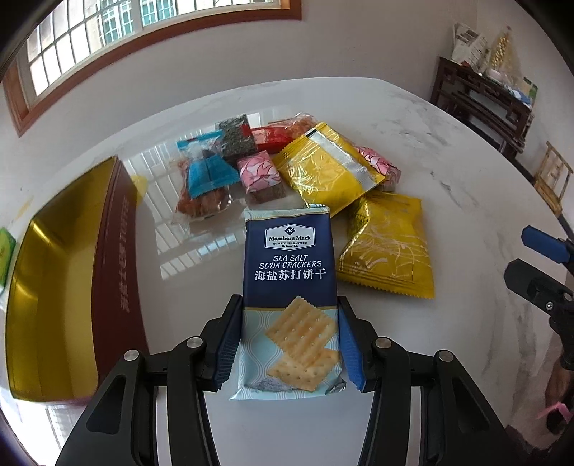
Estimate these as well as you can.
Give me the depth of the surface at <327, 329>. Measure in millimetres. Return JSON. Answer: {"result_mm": 104}
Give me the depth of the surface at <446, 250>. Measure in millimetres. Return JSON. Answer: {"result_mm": 154}
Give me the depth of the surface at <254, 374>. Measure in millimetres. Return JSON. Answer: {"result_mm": 94}
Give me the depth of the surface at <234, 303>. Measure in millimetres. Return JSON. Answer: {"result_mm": 107}
